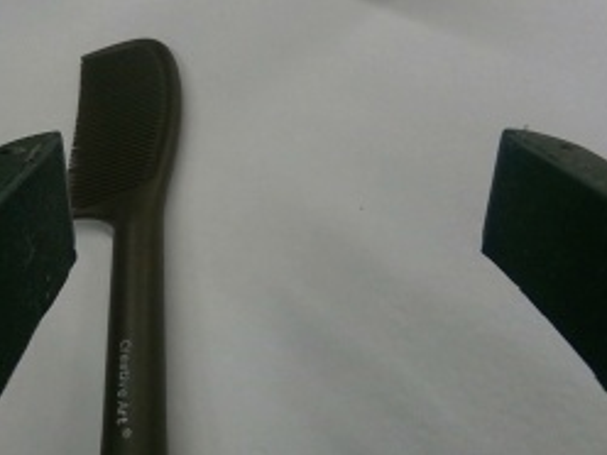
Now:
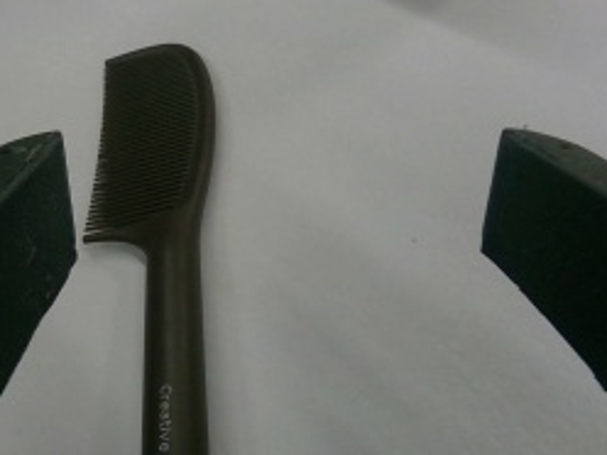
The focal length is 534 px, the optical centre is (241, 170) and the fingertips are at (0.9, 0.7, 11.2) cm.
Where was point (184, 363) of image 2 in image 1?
[144, 324]
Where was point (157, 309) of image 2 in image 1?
[120, 275]
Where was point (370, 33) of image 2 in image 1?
[329, 22]
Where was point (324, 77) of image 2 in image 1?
[285, 64]
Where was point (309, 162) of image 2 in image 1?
[270, 143]
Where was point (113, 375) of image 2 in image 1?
[83, 341]
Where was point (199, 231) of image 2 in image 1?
[163, 207]
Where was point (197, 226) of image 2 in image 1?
[161, 202]
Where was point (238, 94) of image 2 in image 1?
[205, 83]
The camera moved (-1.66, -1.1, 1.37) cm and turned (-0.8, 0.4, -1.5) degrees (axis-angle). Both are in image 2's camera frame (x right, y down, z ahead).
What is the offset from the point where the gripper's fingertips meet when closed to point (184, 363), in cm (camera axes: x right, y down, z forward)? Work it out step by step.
Match in image 1: (144, 324)
Lens distortion: small
Corrected for the turn = (144, 324) rotated by (0.8, -0.4, 1.5) degrees = (137, 314)
Disparity in y = 314 − 363 = -49 px
Pixels from centre = 314 − 170 = 144 px
Depth = (focal length × move down − pixels from centre × move ahead) ÷ disparity = (534 × (-1.1) − 144 × 1.37) ÷ (-49) = (-587.4 − 197.28) ÷ (-49) = -784.68 ÷ (-49) = 16.0 cm
Right of the camera = (x − centre x) × depth ÷ focal length = (184 − 241) × 16.0 ÷ 534 = -1.7 cm
Down from the camera = (y − centre y) × depth ÷ focal length = (363 − 170) × 16.0 ÷ 534 = 5.8 cm
Offset = (right, down, depth) − fingertips = (-1.7, 5.8, 16.0) − (0.9, 0.7, 11.2) = (-2.6, 5.1, 4.8) cm
Would closing now pinch that exact spot? no
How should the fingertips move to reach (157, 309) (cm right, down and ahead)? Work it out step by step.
Match in image 1: (120, 275)
Lens distortion: small
Corrected for the turn = (120, 275) rotated by (0.8, -0.4, 1.5) degrees = (114, 264)
Disparity in y = 264 − 309 = -45 px
Pixels from centre = 264 − 170 = 94 px
Depth = (focal length × move down − pixels from centre × move ahead) ÷ disparity = (534 × (-1.1) − 94 × 1.37) ÷ (-45) = (-587.4 − 128.78) ÷ (-45) = -716.18 ÷ (-45) = 15.9 cm
Right of the camera = (x − centre x) × depth ÷ focal length = (157 − 241) × 15.9 ÷ 534 = -2.5 cm
Down from the camera = (y − centre y) × depth ÷ focal length = (309 − 170) × 15.9 ÷ 534 = 4.1 cm
Offset = (right, down, depth) − fingertips = (-2.5, 4.1, 15.9) − (0.9, 0.7, 11.2) = (-3.4, 3.4, 4.7) cm
Would closing now pinch that exact spot? no
